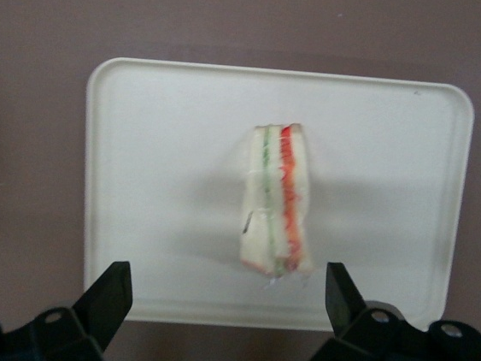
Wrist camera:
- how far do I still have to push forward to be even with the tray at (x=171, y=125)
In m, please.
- 0.178 m
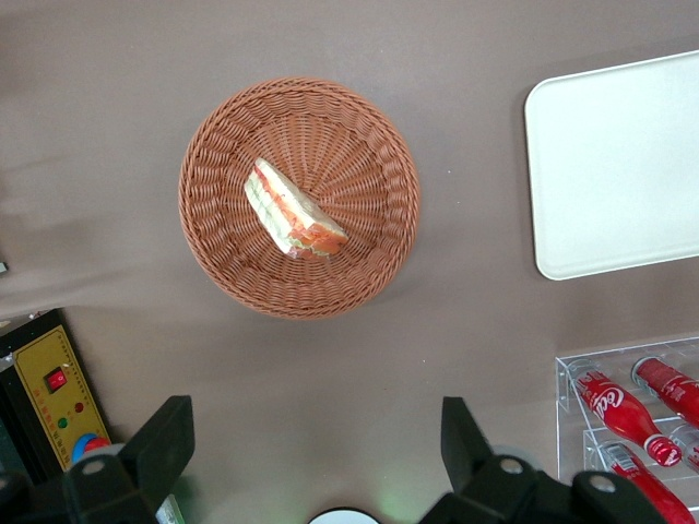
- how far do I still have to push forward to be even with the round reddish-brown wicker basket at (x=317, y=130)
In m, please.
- 0.400 m
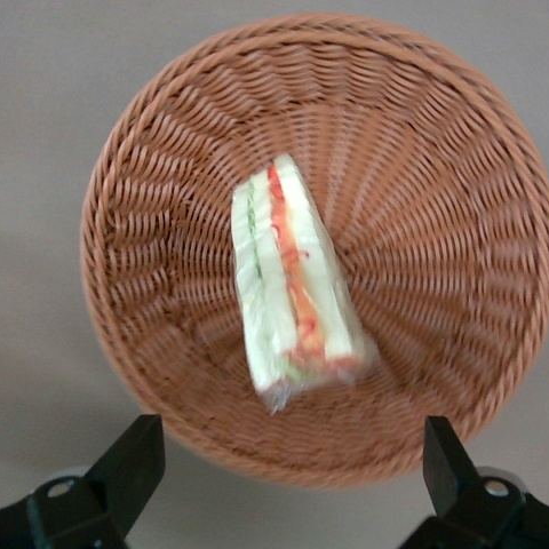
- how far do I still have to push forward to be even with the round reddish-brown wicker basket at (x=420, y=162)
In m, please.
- 0.151 m
